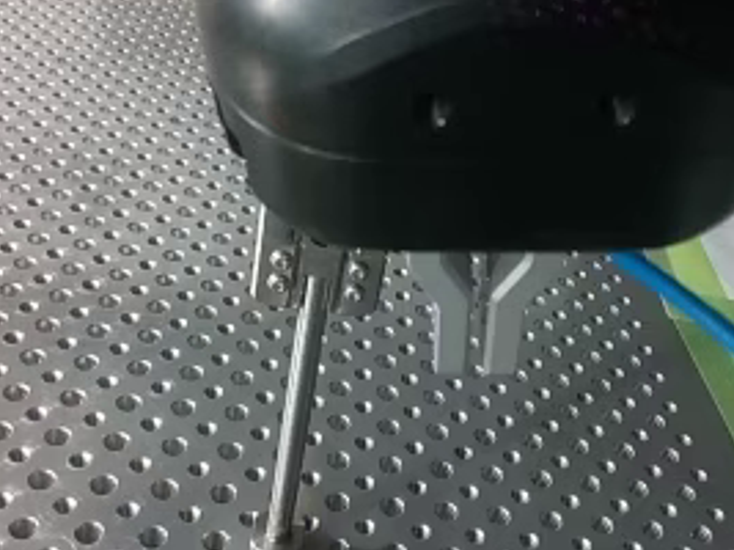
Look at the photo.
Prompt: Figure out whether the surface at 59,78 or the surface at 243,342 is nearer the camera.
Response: The surface at 243,342

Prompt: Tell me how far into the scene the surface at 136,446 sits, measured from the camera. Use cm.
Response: About 30.4 cm

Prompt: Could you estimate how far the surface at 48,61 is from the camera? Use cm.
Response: About 55.3 cm

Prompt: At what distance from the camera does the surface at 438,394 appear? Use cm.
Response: About 35.3 cm

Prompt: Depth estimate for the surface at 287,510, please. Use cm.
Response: About 26.3 cm

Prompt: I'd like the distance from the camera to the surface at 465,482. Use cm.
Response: About 31.3 cm

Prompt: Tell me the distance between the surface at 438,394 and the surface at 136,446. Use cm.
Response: About 12.4 cm

